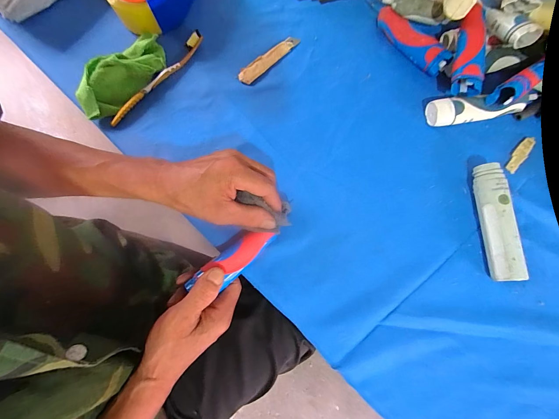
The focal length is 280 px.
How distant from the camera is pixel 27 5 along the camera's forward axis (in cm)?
40.7

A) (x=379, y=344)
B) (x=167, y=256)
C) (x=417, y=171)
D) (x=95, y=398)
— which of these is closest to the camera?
(x=95, y=398)

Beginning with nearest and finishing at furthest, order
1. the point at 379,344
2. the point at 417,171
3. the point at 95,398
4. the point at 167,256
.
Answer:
the point at 95,398 → the point at 379,344 → the point at 417,171 → the point at 167,256

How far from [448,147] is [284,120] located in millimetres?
229

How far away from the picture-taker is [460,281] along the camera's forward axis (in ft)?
1.109

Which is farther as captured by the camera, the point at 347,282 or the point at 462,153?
the point at 462,153

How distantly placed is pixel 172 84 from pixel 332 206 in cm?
29.1

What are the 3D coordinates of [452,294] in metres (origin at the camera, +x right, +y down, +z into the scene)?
(0.208, 0.102, 0.334)

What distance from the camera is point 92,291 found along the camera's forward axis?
0.305 meters

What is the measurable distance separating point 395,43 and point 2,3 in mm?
561

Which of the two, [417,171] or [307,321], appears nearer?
[307,321]

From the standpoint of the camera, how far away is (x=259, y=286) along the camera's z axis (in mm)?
343

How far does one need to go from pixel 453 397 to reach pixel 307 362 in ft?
2.081

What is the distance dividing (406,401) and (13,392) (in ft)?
1.176

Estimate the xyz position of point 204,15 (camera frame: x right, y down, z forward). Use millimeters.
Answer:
(-118, -303, 433)

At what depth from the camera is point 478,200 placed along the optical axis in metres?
0.343

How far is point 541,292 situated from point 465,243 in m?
0.102

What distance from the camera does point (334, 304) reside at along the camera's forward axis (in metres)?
0.335

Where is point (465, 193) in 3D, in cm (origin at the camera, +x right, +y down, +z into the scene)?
(24.4, -2.2, 36.2)

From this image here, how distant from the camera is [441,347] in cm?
32.4

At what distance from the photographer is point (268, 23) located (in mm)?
429

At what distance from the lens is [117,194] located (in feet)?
0.995
